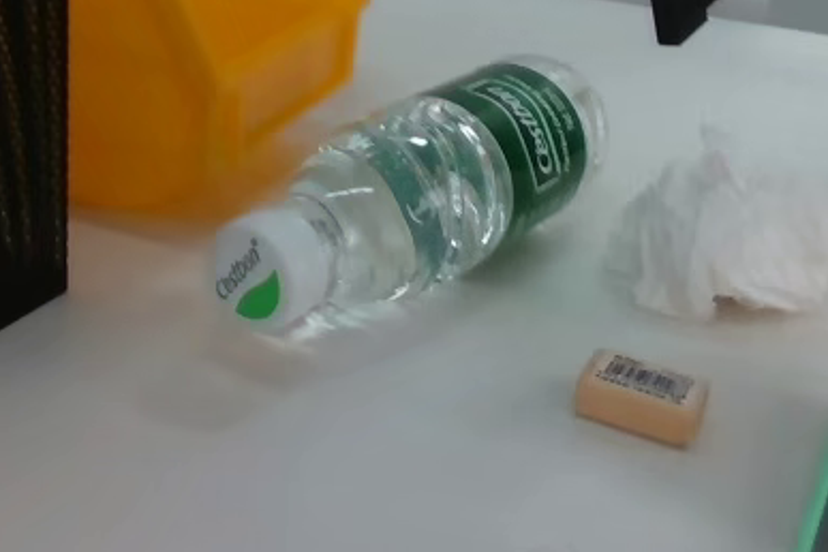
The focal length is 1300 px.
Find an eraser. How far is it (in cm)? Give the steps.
Location: (625, 392)
Opposite edges: (581, 379), (702, 417)
Apparent span = √((702 - 581)² + (417 - 379)²) = 127 px
Real span ≈ 3.3 cm
Depth = focal length × real span / apparent span = 1300 × 3.3 / 127 = 33.8 cm
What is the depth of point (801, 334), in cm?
41.8
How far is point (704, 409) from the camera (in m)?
0.360
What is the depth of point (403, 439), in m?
0.344
